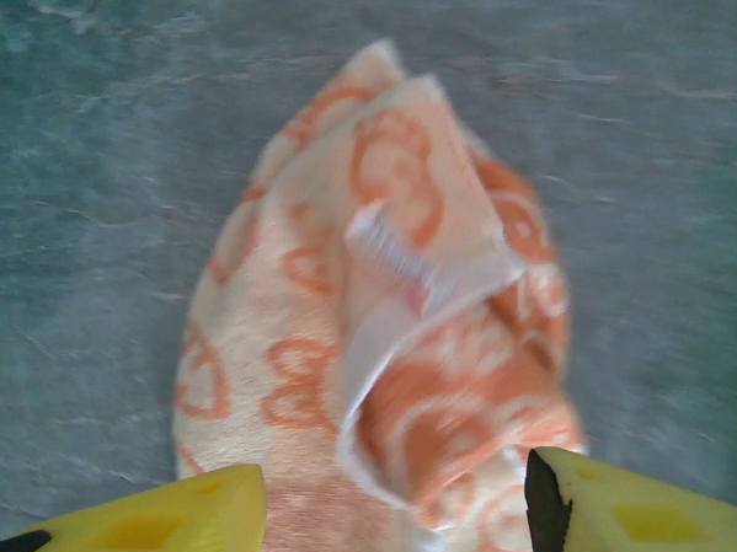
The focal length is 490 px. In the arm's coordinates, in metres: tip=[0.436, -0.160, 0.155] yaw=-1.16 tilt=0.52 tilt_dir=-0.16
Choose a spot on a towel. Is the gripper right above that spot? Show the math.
Towel: at (375, 341)
Spot straight below the gripper: (319, 379)
Error right in the image ≈ 0.014 m
Error up in the image ≈ 0.019 m
Image right, in the arm's axes = (cos(yaw), sin(yaw)) = (cos(-1.16), sin(-1.16)) = (0.399, -0.917)
Image up, in the arm's axes = (-sin(yaw), cos(yaw)) = (0.917, 0.399)
Move = error right × image right + error up × image up = 0.014 × (0.399, -0.917) + 0.019 × (0.917, 0.399) = (0.023, -0.005) m
Goal = tip + move = (0.436, -0.160) + (0.023, -0.005) = (0.459, -0.165) m
Distance to move = √(0.023² + (-0.005)²) = 0.024 m
Lined up (within 0.02 m)? 0.024 ≥ 0.02, so no
